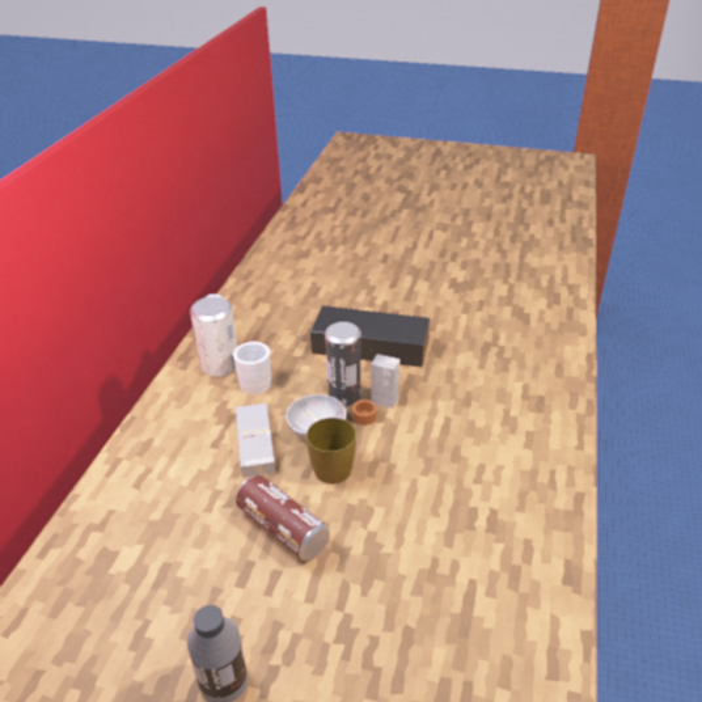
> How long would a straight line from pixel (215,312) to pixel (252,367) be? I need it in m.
0.106 m
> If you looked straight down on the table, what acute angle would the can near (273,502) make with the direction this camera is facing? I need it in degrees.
45°
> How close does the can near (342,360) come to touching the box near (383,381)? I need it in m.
0.018 m
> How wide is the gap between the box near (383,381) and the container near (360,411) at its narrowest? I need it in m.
0.016 m
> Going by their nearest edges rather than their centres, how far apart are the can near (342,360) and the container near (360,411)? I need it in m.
0.012 m
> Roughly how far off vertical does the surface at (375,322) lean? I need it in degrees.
90°
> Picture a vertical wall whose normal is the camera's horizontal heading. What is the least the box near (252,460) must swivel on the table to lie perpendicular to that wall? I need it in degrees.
9°
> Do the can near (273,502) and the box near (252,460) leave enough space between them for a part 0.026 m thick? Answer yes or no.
yes
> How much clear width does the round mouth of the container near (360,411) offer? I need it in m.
0.029 m
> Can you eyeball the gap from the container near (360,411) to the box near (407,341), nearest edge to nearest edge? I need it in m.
0.123 m
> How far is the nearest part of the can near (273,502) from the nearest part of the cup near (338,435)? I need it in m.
0.062 m
